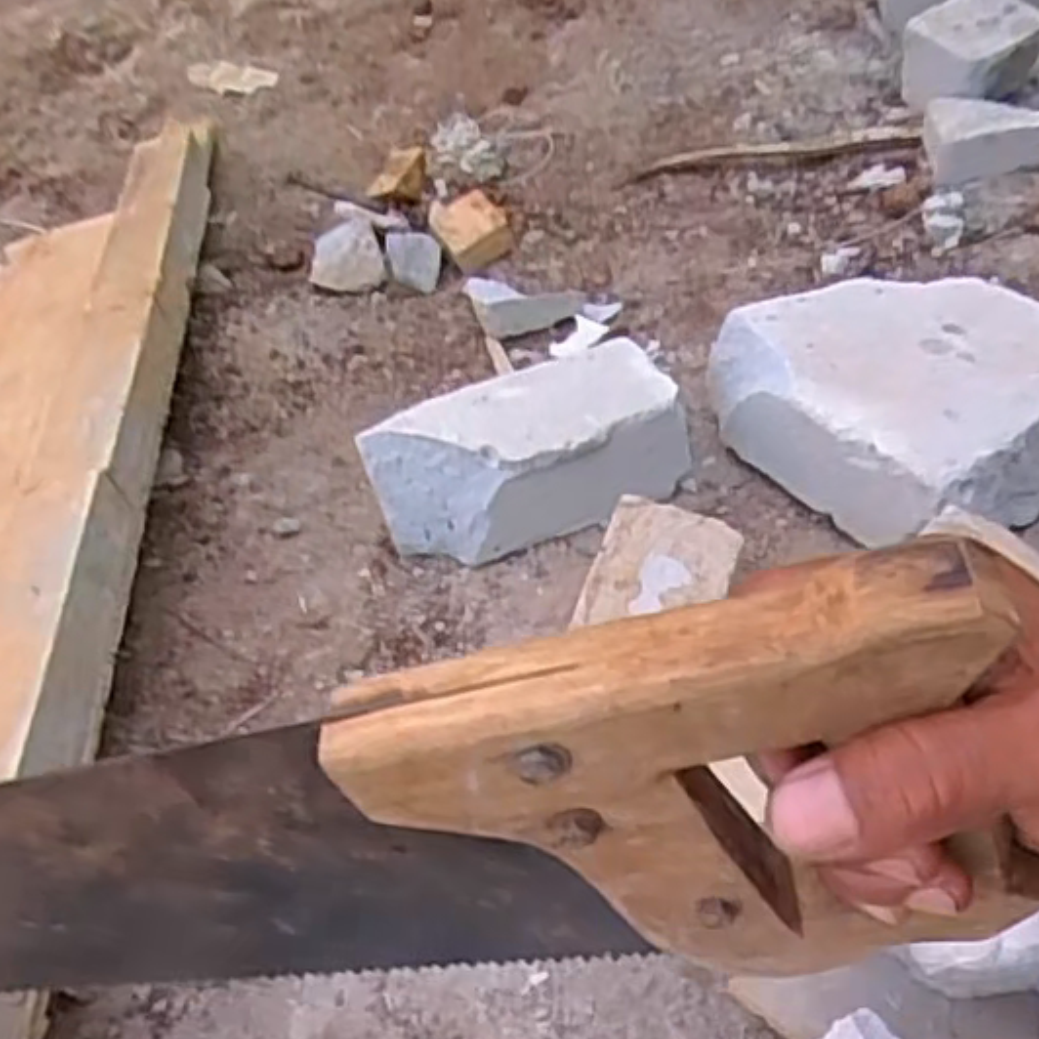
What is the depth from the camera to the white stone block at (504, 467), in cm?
73.4
